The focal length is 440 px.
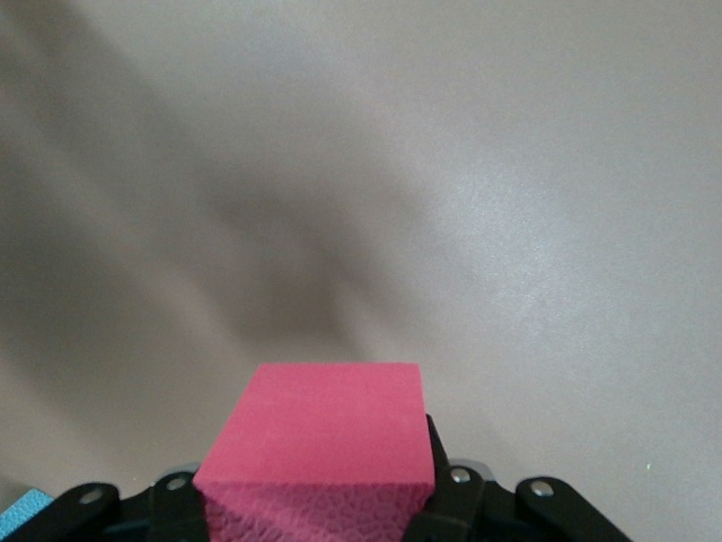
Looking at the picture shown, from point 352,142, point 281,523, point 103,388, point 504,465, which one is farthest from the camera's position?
point 103,388

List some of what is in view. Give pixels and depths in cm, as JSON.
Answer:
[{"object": "red block", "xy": [322, 435], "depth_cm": 13.1}]

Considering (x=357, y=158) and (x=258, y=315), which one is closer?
(x=357, y=158)

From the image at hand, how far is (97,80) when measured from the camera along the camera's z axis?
0.260 meters

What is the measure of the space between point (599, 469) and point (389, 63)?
0.898 feet

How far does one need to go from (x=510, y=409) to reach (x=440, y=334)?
6.4cm

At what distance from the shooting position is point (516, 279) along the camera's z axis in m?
0.255

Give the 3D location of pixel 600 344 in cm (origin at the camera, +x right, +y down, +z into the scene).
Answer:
(14.0, 4.3, 25.6)

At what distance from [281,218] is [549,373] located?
187 mm

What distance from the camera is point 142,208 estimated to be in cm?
27.1

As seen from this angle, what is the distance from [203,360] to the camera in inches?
11.23

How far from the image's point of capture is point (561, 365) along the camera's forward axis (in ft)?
0.854

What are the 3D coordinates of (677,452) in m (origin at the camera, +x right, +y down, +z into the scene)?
(0.190, 0.109, 0.262)

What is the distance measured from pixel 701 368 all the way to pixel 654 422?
0.136 feet

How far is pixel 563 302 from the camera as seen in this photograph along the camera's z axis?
254 millimetres

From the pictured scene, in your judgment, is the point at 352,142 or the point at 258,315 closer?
the point at 352,142

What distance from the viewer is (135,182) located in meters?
0.269

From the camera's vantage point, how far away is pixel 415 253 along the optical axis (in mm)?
259
